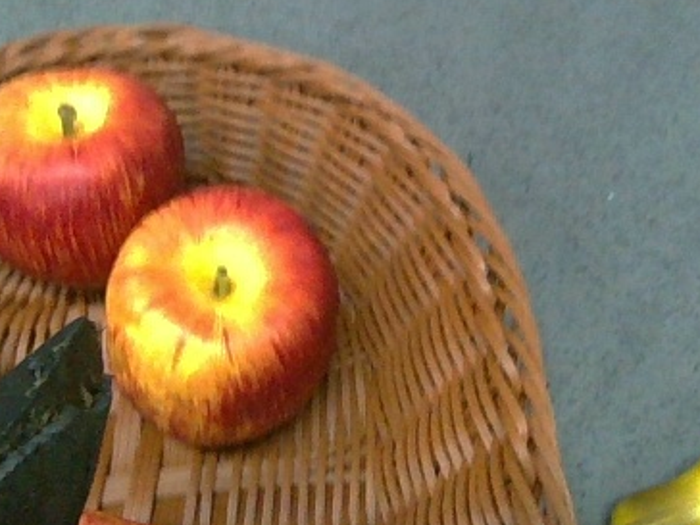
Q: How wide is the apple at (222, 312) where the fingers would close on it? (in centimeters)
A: 6.3cm wide.
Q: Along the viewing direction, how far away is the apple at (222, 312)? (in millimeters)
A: Estimated at 203mm.
